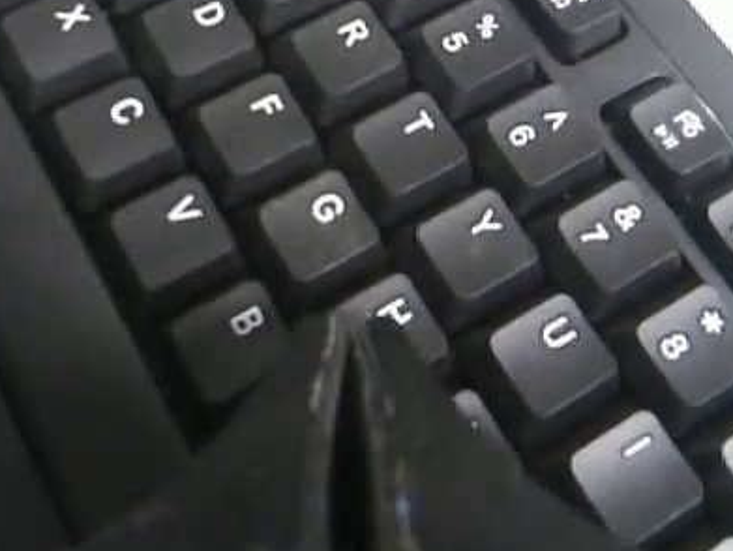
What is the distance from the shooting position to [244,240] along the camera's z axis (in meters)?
0.137

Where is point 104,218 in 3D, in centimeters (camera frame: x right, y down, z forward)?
(-3.9, -0.8, 13.5)

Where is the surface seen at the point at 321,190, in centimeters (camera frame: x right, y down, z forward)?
(-0.7, -1.3, 13.8)

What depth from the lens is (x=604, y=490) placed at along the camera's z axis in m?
0.129

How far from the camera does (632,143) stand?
146 mm

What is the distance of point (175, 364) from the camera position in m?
0.130

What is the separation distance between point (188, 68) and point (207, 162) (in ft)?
0.051

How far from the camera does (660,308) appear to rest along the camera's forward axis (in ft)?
0.450

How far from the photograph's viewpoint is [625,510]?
0.129 metres

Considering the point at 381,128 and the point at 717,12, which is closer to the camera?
the point at 381,128

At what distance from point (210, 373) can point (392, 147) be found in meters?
0.043

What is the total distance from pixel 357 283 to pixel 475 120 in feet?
0.107

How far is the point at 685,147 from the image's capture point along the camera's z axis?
0.144 metres

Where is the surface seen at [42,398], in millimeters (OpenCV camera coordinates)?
(-44, 17, 128)

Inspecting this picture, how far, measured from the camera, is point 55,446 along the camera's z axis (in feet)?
0.416

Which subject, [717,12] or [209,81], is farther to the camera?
[717,12]

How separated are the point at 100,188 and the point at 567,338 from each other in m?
0.071

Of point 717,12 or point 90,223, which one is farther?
point 717,12

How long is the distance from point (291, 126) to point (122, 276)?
34mm

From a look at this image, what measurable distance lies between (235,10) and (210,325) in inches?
2.01

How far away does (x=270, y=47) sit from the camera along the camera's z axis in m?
0.145
